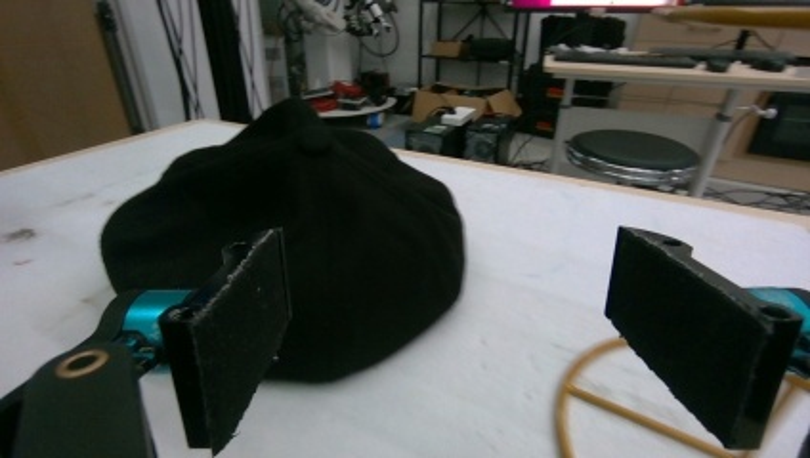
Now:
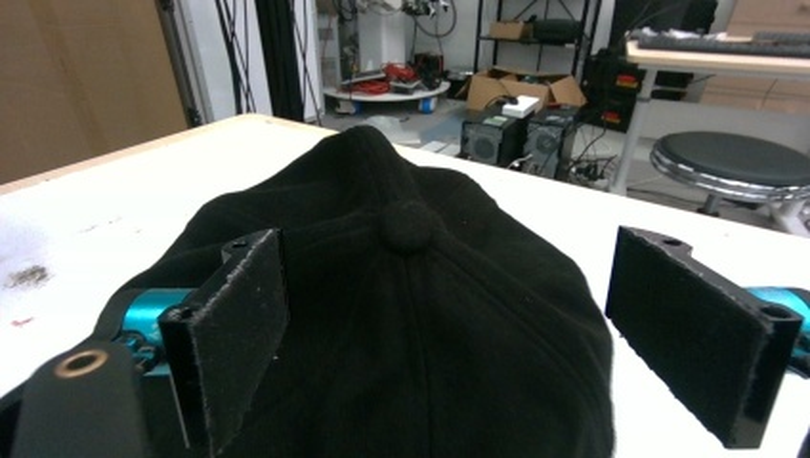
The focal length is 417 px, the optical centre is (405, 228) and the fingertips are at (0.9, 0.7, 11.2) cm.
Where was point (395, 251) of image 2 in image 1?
[306, 153]
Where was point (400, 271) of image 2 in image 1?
[310, 166]
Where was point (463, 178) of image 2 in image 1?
[371, 137]
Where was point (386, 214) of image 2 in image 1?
[301, 133]
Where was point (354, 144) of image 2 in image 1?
[286, 108]
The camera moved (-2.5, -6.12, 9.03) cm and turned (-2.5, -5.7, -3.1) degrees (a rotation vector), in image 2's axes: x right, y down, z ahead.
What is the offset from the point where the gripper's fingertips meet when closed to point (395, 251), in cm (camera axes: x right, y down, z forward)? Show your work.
Same point in image 1: (306, 153)
Lens distortion: small
With the camera's turn undone = (306, 153) rotated by (2.5, 5.7, 3.1) degrees = (353, 131)
Parallax in y = 131 − 251 = -120 px
Pixels from centre = 131 − 228 = -97 px
Depth = (focal length × move down − pixels from centre × move ahead) / parallax = (417 × (-6.12) − (-97) × 9.03) / (-120) = (-2552.04 − (-875.91)) / (-120) = -1676.13 / (-120) = 14.0 cm
Right of the camera = (x − centre x) × depth / focal length = (395 − 405) × 14.0 / 417 = -0.3 cm
Down from the camera = (y − centre y) × depth / focal length = (251 − 228) × 14.0 / 417 = 0.8 cm
Offset = (right, down, depth) − fingertips = (-0.3, 0.8, 14.0) − (0.9, 0.7, 11.2) = (-1.2, 0.1, 2.8) cm
Between the fingers? no
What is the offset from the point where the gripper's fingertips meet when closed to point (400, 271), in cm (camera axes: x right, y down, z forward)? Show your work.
Same point in image 1: (310, 166)
Lens distortion: small
With the camera's turn undone = (310, 166) rotated by (2.5, 5.7, 3.1) degrees = (356, 145)
Parallax in y = 145 − 271 = -126 px
Pixels from centre = 145 − 228 = -83 px
Depth = (focal length × move down − pixels from centre × move ahead) / parallax = (417 × (-6.12) − (-83) × 9.03) / (-126) = (-2552.04 − (-749.49)) / (-126) = -1802.55 / (-126) = 14.3 cm
Right of the camera = (x − centre x) × depth / focal length = (400 − 405) × 14.3 / 417 = -0.2 cm
Down from the camera = (y − centre y) × depth / focal length = (271 − 228) × 14.3 / 417 = 1.5 cm
Offset = (right, down, depth) − fingertips = (-0.2, 1.5, 14.3) − (0.9, 0.7, 11.2) = (-1.1, 0.8, 3.1) cm
Between the fingers? no
